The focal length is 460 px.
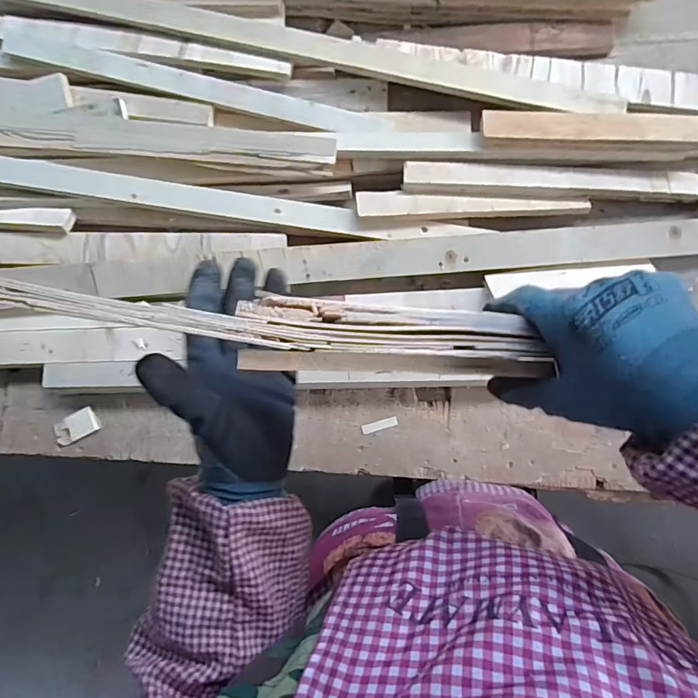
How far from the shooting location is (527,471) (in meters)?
0.622

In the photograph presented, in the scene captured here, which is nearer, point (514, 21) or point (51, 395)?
point (51, 395)

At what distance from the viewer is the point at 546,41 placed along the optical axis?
74.8 centimetres

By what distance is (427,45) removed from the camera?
746 mm

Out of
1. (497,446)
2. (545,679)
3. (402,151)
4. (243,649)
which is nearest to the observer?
(545,679)

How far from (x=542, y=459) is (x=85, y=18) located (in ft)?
3.179

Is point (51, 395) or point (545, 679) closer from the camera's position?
point (545, 679)

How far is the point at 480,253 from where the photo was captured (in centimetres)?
65.7

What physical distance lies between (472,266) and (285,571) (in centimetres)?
49.6

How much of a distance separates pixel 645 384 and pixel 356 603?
205 mm

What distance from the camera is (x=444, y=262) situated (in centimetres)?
66.2

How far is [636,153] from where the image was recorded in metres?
0.659

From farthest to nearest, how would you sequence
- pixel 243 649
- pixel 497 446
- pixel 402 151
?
pixel 402 151 → pixel 497 446 → pixel 243 649

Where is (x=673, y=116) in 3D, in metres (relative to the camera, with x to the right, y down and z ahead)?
(0.451, -0.315, 0.670)

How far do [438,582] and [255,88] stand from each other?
2.415 feet

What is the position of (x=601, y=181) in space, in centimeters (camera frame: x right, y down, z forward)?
(35.6, -22.9, 67.1)

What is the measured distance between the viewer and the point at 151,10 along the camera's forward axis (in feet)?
2.546

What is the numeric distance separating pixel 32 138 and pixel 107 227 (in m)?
0.172

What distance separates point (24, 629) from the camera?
1.240m

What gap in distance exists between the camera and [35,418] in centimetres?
67.6

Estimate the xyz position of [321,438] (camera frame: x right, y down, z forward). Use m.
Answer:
(-0.038, 0.133, 0.645)

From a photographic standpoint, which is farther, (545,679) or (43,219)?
(43,219)

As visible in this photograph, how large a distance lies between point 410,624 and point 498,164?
2.029 ft
